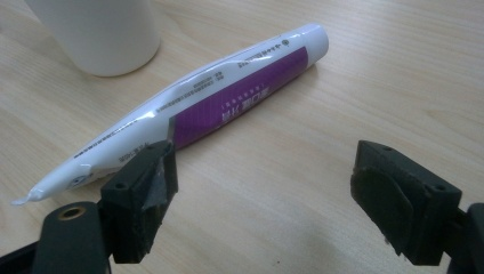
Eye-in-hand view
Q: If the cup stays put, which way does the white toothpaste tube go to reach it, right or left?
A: left
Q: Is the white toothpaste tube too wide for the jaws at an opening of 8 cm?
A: Nope
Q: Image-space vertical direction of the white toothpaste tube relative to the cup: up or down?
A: down
